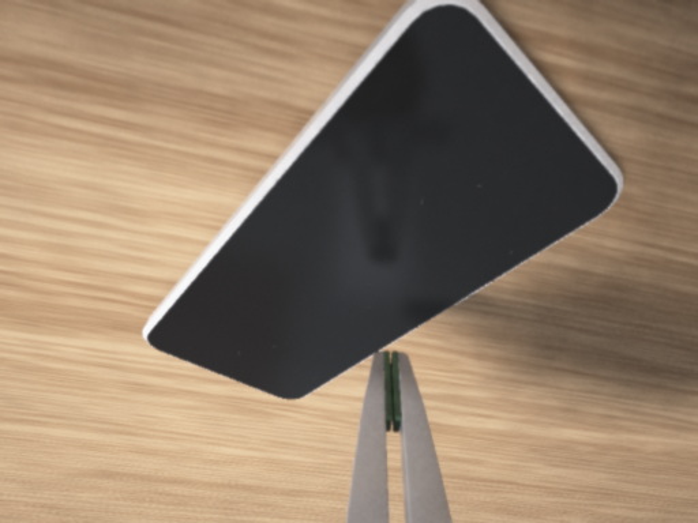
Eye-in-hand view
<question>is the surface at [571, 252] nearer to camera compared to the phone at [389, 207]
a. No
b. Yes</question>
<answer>a</answer>
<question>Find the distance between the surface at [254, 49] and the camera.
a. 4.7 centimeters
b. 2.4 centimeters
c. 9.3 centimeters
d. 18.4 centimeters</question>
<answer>c</answer>
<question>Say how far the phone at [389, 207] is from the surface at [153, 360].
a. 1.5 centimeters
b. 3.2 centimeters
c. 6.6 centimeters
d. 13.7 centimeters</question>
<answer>d</answer>
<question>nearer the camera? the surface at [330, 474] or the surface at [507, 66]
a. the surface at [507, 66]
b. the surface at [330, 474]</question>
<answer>a</answer>
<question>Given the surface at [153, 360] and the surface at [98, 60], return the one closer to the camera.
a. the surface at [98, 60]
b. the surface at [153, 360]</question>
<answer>a</answer>
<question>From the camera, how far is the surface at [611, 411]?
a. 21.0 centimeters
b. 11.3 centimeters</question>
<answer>a</answer>
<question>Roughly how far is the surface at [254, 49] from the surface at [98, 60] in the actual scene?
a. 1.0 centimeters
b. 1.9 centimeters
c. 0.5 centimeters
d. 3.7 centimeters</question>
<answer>d</answer>
